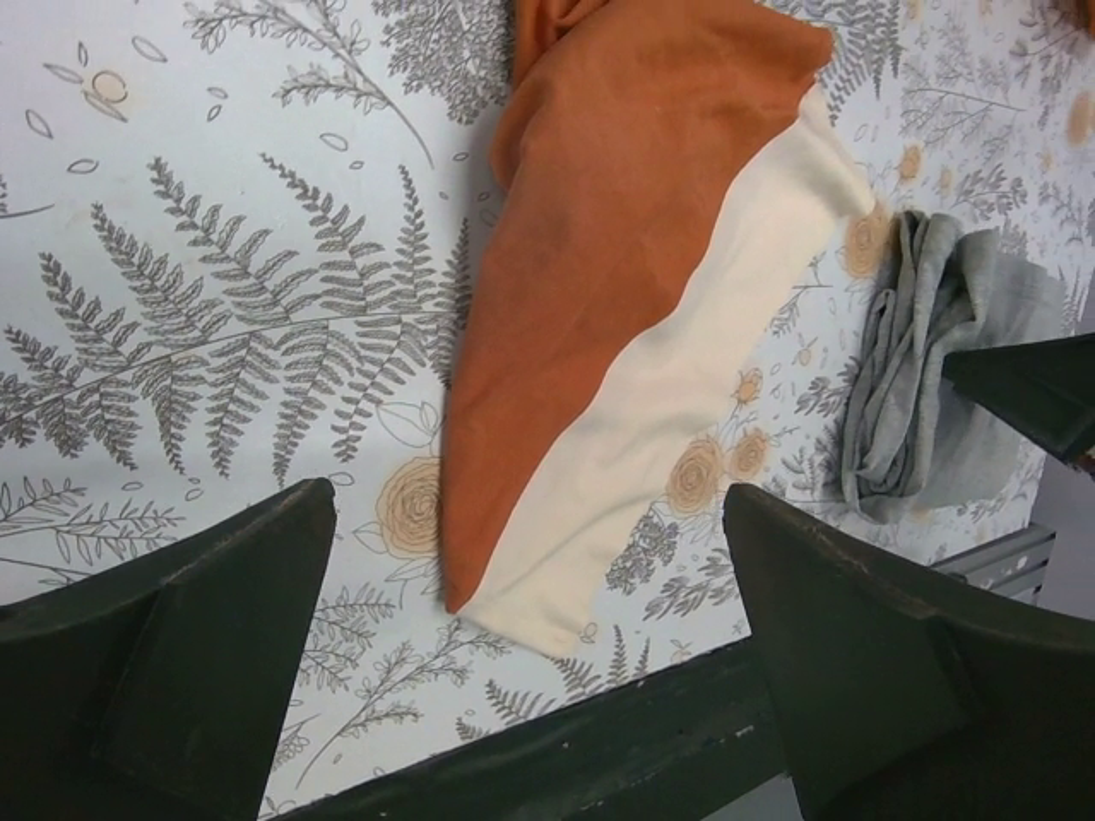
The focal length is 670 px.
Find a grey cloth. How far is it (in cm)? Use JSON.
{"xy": [921, 445], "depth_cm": 37.3}
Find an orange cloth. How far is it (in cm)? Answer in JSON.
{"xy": [644, 101], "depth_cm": 23.9}
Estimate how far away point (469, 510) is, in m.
0.257
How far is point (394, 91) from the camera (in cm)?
21.1
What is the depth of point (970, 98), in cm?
40.4
